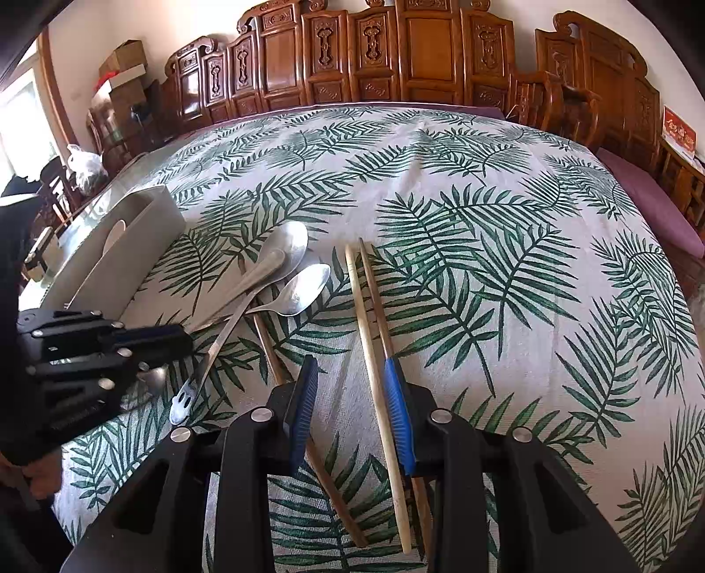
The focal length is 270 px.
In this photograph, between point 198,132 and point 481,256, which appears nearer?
point 481,256

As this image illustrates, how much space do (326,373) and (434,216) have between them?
0.497ft

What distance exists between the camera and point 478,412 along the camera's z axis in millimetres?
117

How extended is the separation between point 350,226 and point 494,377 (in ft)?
0.504

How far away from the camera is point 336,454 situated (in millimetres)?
114

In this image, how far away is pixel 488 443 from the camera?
0.230ft

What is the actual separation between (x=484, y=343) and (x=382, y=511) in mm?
104

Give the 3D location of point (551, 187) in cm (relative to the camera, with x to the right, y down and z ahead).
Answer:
(23.3, -12.7, 23.1)

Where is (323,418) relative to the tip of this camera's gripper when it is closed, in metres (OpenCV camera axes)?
(-0.015, 0.024, -0.003)

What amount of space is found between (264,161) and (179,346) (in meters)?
0.292

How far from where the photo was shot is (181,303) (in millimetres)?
188

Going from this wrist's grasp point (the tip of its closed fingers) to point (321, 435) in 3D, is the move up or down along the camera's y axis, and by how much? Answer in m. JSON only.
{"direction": "down", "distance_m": 0.031}

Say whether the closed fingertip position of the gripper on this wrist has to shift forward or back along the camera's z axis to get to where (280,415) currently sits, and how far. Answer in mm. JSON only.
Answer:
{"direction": "back", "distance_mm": 48}

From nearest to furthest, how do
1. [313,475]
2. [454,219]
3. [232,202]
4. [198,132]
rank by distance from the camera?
[313,475] → [454,219] → [232,202] → [198,132]

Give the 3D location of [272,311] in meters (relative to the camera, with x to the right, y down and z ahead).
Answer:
(-0.051, 0.009, 0.171)

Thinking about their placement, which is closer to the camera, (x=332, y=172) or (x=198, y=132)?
(x=332, y=172)

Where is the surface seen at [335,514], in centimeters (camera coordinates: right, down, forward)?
(-0.7, 10.0, 9.5)

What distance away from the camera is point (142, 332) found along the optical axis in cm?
12.8

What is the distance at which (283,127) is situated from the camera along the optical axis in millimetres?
441

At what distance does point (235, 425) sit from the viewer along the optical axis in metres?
0.071

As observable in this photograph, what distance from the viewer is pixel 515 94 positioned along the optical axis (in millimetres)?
622

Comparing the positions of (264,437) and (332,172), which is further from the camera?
(332,172)

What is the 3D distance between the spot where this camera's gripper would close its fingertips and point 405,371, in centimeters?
2.9

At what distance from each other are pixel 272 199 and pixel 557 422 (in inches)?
11.71

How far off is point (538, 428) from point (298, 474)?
0.405ft

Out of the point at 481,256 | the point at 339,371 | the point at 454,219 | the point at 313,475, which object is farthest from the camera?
the point at 454,219

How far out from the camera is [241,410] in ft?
0.433
